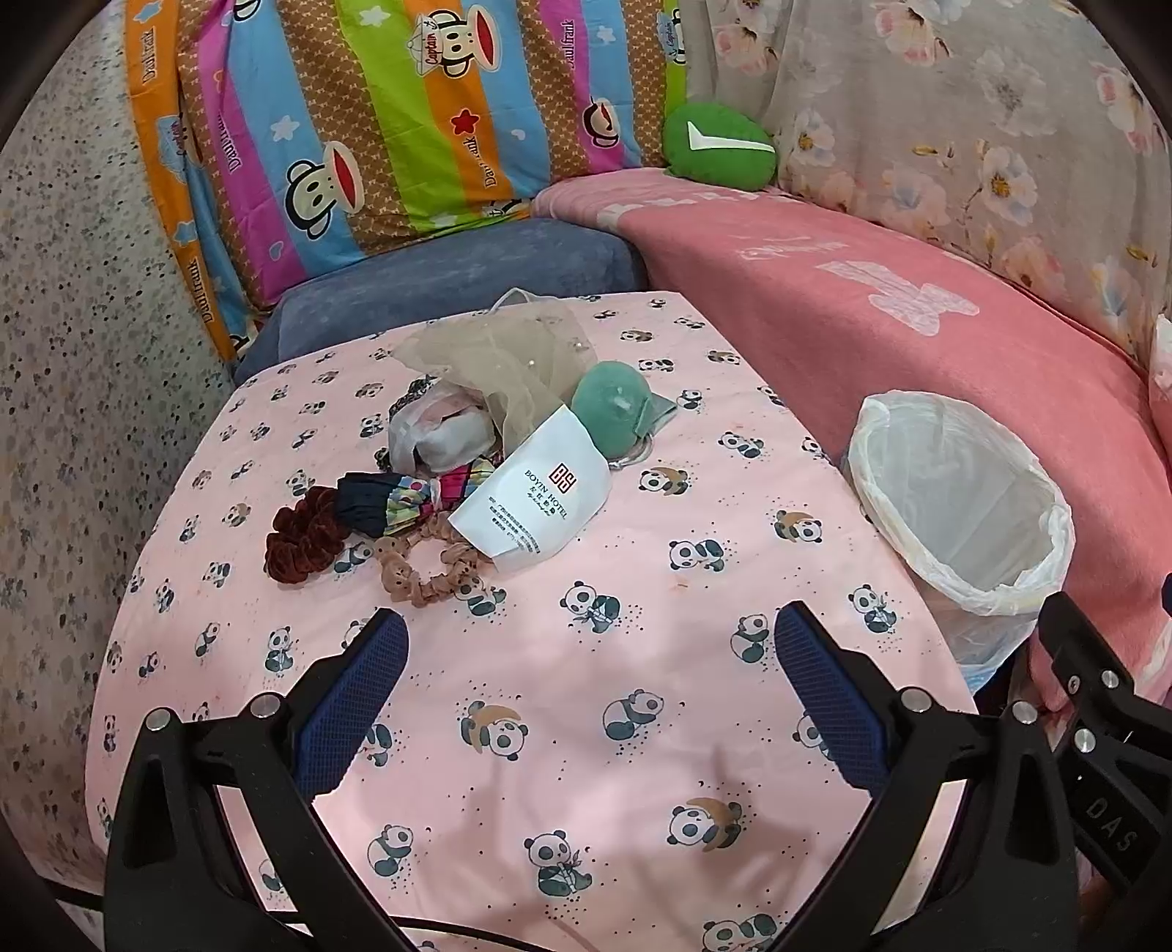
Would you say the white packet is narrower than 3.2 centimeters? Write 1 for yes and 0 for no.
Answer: 0
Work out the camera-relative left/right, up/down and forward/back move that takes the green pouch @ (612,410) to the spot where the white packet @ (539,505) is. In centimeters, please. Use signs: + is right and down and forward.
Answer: (-4.8, 6.5, -4.6)
